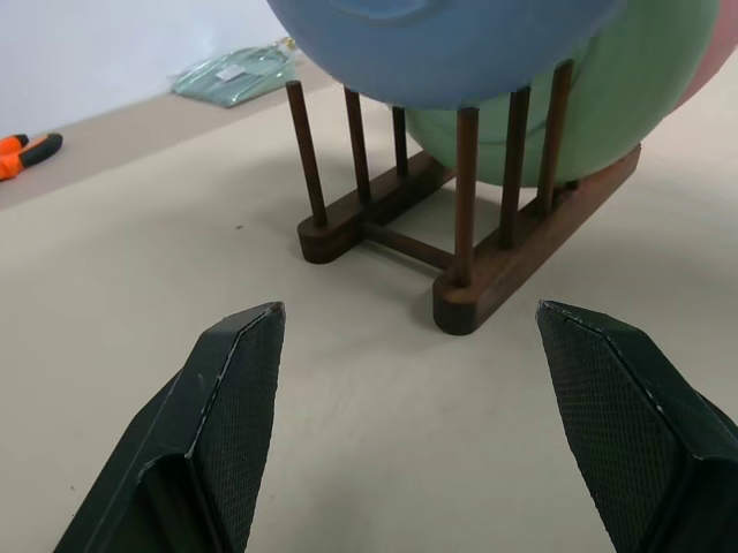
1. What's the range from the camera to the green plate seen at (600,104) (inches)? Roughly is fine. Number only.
8
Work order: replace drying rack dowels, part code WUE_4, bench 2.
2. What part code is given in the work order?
WUE_4
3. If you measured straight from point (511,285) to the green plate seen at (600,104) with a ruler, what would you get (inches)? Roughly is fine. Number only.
4
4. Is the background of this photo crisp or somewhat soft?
Somewhat soft.
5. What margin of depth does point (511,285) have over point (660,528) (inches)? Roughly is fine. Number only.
6
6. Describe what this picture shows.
Two dark gripper fingers reach over a pale tabletop toward a brown rack holding blue, green and pink dishes, with an orange-and-black handled item and a clear plastic packet in the background.
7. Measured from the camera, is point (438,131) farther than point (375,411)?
Yes.
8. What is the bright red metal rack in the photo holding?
The rack is dark brown and looks wooden; it holds colored dishes.
